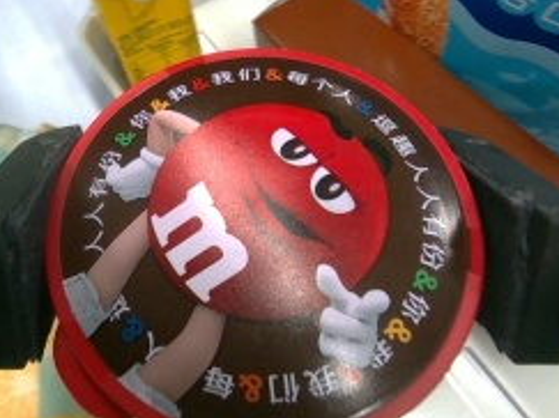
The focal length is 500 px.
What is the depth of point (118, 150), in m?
0.084
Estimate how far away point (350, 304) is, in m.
0.072
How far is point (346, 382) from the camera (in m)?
0.068
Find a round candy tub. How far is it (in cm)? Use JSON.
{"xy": [265, 233], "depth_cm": 7.7}
